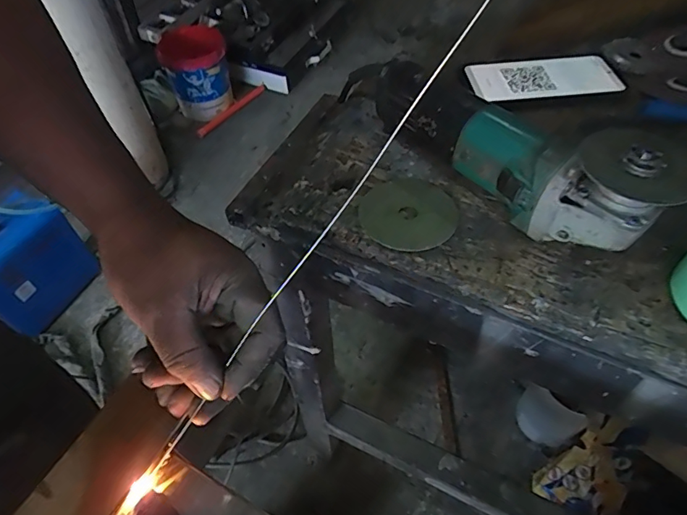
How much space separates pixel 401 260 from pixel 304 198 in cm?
10.7

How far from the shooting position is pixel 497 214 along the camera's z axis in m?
0.406

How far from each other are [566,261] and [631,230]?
6.3 centimetres

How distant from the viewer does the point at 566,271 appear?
37.6 cm

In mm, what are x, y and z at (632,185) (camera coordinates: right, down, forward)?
(188, -47, 316)

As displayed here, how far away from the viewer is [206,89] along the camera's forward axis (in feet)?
4.849

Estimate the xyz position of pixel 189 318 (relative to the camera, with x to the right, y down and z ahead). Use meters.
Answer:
(-0.084, 0.033, 0.266)

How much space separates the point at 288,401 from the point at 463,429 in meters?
0.378

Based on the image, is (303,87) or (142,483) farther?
(303,87)

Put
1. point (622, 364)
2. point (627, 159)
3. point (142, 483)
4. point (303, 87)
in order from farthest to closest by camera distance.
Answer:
point (303, 87) → point (622, 364) → point (627, 159) → point (142, 483)

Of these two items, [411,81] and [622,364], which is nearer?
[622,364]

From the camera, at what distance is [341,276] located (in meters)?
0.430

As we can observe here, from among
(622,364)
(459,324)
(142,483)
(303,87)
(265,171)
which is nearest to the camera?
(142,483)

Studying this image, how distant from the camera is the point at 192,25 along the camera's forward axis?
151.3 cm

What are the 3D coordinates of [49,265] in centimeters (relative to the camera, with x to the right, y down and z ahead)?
(-68.5, 1.8, 113.4)

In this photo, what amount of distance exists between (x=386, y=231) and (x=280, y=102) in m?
1.367

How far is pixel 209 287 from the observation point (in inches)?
10.53

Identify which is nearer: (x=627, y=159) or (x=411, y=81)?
(x=627, y=159)

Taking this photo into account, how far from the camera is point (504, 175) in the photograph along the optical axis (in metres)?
0.372

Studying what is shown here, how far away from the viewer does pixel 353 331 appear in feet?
3.704

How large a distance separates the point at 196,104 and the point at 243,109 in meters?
0.156

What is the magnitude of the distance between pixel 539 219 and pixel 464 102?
0.401 ft

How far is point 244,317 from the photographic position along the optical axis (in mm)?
271
